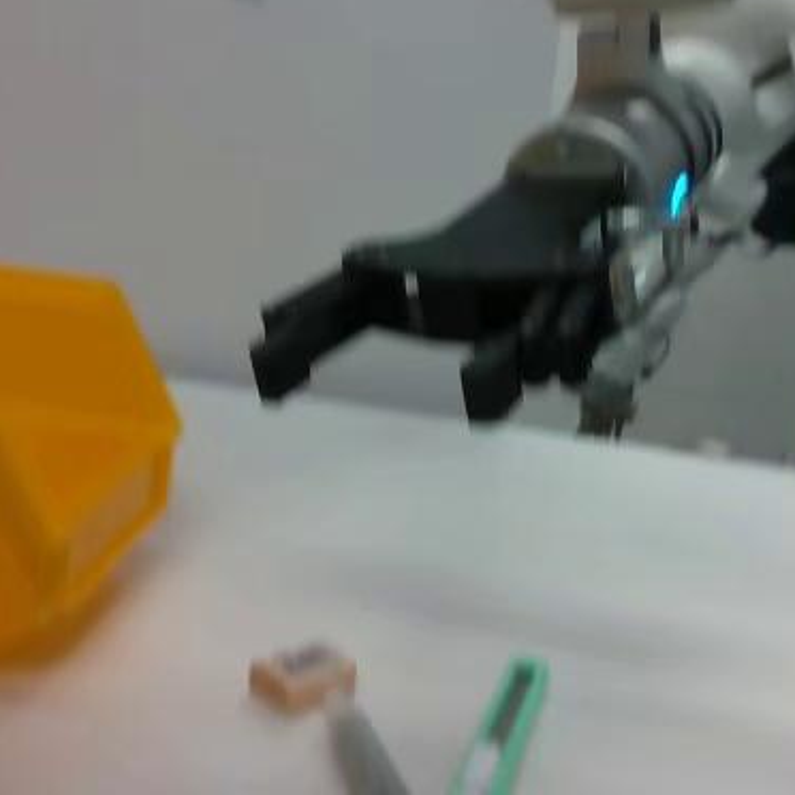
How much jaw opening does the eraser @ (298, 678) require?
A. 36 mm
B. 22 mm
B. 22 mm
